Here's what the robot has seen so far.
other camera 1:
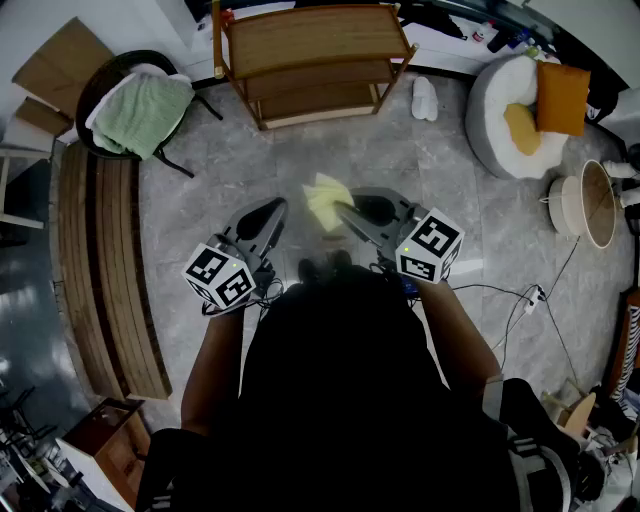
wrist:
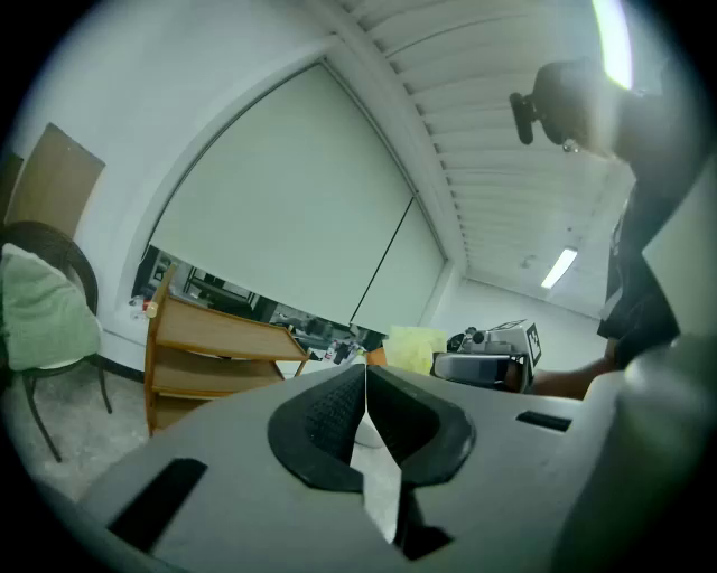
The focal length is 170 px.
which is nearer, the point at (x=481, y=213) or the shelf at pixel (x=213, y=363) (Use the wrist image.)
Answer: The shelf at pixel (x=213, y=363)
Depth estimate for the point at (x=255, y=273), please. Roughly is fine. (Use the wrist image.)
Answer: 1.0 m
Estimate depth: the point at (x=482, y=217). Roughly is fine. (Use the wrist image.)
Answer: 2.1 m
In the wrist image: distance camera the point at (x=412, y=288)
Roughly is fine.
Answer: 2.5 m
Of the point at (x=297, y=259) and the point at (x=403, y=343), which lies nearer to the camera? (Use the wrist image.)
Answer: The point at (x=403, y=343)
